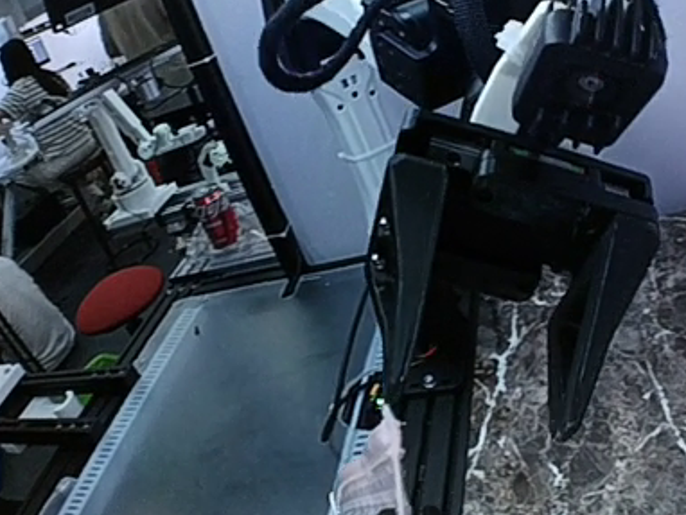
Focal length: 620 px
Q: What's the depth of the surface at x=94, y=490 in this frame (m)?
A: 0.694 m
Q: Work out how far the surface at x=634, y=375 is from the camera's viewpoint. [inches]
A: 21.3 in
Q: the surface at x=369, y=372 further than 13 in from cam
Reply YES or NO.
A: YES
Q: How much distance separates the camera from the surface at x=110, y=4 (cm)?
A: 87.8 cm
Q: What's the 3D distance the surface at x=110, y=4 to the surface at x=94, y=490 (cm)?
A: 71.1 cm
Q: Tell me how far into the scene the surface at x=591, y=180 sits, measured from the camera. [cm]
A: 20.7 cm
